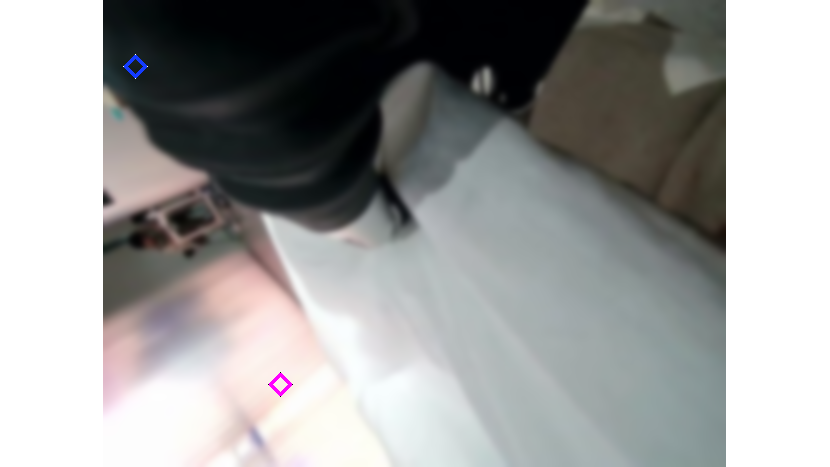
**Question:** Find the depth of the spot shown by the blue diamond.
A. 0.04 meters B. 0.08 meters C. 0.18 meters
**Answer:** B

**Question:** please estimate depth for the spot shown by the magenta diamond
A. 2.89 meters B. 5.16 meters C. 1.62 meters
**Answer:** C

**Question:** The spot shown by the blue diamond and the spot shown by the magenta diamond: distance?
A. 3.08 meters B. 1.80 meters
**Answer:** B

